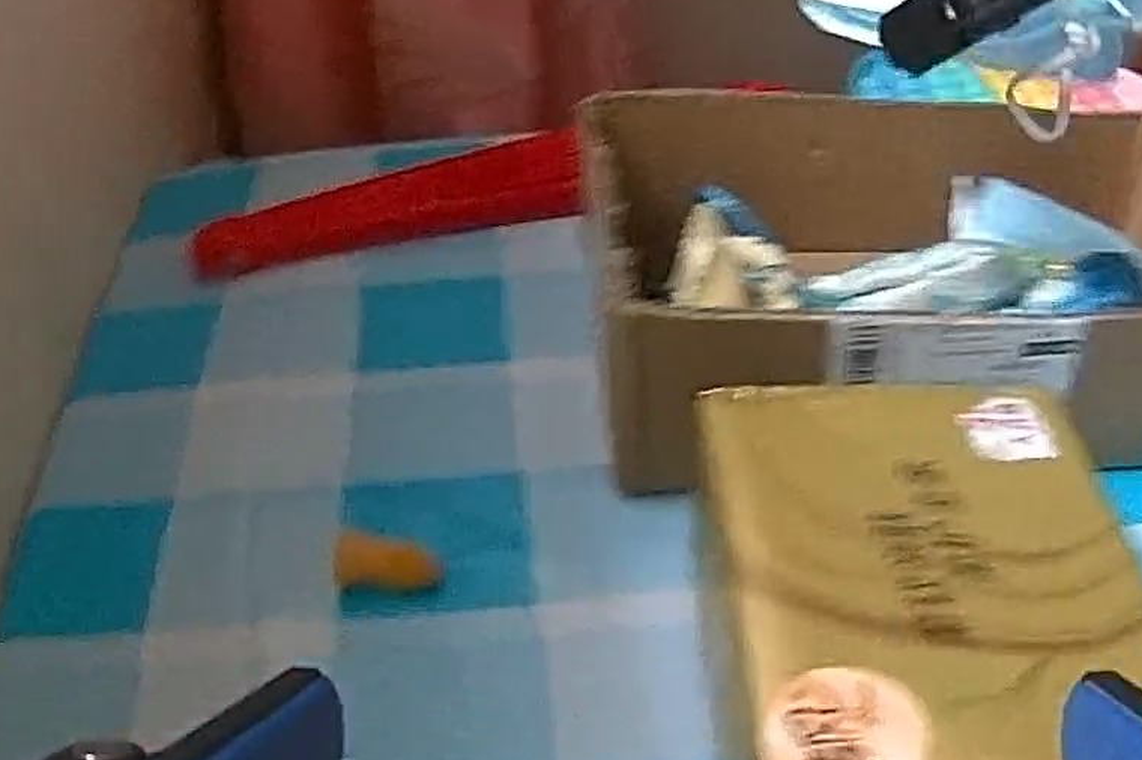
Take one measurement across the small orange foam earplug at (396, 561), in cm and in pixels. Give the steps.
Real span ≈ 2.9 cm
Edge pixels: (333, 558), (440, 564)
Span in pixels = sqrt((440 - 333)^2 + (564 - 558)^2) = 107 px
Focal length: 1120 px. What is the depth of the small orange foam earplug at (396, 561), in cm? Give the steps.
Distance = focal length * real span / span in pixels = 1120 * 2.9 / 107 = 30.4 cm
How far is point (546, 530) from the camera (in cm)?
31.6
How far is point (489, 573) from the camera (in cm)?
30.2
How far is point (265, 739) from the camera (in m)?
0.111
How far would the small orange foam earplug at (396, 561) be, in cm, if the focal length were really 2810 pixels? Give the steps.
Distance = focal length * real span / span in pixels = 2810 * 2.9 / 107 = 76.2 cm
